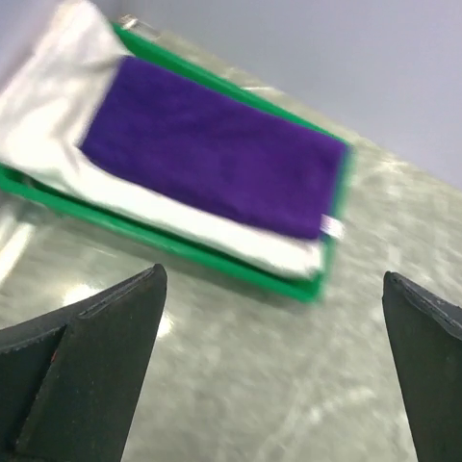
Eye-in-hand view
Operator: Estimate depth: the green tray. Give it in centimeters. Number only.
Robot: 36.8
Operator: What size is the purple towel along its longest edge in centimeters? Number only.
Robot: 28.6
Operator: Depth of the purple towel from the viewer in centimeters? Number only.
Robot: 44.1
